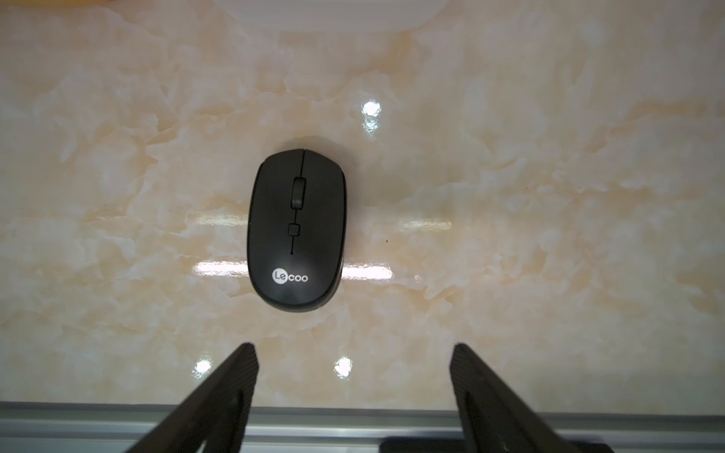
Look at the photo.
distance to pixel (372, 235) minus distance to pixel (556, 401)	-3 centimeters.
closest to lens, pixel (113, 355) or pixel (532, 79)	Pixel (532, 79).
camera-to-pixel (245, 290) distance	18 centimeters.
